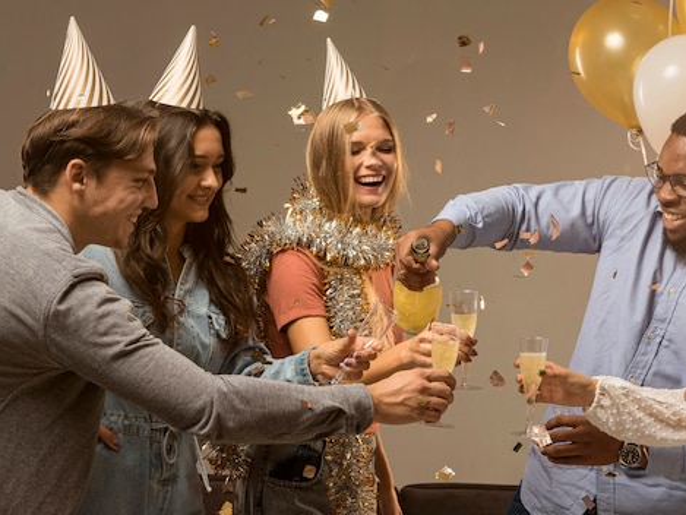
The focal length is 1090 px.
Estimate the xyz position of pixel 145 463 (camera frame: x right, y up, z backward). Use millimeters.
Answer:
(-417, -435, -2329)

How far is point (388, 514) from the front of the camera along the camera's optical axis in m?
2.80

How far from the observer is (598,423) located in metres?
2.33

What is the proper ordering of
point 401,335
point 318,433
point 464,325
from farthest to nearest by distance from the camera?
point 401,335 > point 464,325 > point 318,433

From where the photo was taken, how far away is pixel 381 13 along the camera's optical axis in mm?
4208

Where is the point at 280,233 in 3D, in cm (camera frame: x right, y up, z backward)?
(-15, 6, -263)

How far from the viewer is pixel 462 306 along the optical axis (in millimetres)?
2308

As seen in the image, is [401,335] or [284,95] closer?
[401,335]

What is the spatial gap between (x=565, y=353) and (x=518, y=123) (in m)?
0.85

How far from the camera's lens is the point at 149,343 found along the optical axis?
181 cm

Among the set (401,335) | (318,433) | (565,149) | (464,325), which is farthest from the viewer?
(565,149)

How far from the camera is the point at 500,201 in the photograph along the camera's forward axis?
266cm

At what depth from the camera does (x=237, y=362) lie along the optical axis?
249 cm

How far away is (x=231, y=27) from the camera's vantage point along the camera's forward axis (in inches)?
169

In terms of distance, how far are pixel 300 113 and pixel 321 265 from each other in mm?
742

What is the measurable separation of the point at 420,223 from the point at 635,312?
5.48 feet

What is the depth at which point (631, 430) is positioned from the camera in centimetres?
233

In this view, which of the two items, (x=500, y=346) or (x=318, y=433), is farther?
(x=500, y=346)

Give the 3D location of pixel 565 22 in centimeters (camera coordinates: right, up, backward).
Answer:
(83, 88, -406)

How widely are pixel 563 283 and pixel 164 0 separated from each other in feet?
6.25

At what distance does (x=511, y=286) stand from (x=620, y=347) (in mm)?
1563

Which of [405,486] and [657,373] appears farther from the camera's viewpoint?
[405,486]

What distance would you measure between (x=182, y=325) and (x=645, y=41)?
4.49ft
